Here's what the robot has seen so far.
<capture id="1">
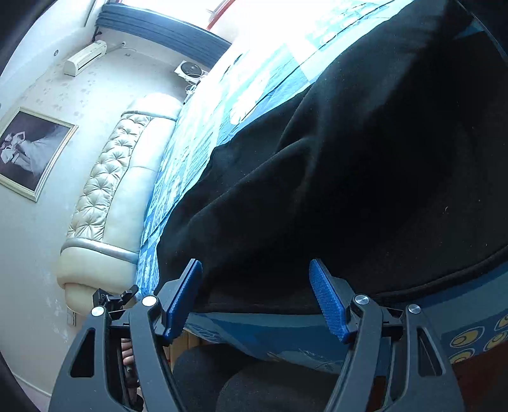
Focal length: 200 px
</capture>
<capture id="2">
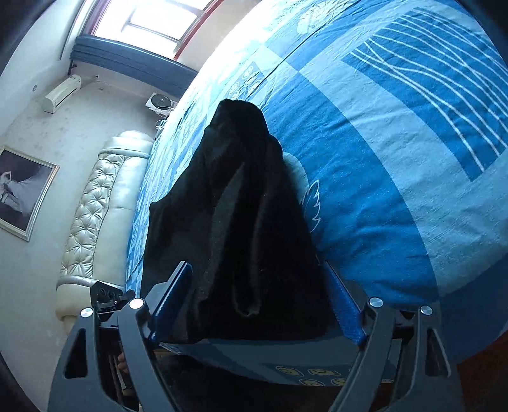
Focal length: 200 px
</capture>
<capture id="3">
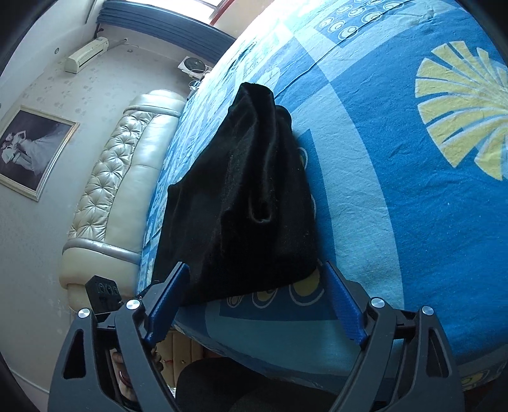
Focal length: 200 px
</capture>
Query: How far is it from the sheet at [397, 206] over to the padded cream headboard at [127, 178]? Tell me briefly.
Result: Estimated: 54.8in.
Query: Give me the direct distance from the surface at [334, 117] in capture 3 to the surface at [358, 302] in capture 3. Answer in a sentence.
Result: It comes to 5.5in.
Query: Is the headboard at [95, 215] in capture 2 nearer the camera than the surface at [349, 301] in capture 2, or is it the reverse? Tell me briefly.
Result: Closer: the surface at [349, 301] in capture 2
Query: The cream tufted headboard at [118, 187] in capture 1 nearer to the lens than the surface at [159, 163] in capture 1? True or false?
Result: true
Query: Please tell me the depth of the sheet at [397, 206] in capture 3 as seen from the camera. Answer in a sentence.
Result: Its depth is about 3.4in.
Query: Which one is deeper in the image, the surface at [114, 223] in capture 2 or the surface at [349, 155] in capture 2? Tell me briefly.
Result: Farther: the surface at [114, 223] in capture 2
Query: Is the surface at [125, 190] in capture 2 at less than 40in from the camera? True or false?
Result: false
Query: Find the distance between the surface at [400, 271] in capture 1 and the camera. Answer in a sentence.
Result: That's 2.8in.
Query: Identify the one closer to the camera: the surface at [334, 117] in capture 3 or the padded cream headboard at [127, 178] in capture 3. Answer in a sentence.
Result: I'd say the surface at [334, 117] in capture 3.
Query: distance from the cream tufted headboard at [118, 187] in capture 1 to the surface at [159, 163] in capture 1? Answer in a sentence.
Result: I get 14.3in.
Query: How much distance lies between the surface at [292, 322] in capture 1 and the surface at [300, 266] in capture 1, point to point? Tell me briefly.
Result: Looks like 1.7in.
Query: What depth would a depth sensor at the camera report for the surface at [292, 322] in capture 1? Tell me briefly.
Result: About 4.8in.
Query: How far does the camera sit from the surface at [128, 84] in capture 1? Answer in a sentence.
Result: The depth is 63.4in.
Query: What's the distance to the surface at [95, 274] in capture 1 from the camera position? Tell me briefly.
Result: Roughly 30.5in.
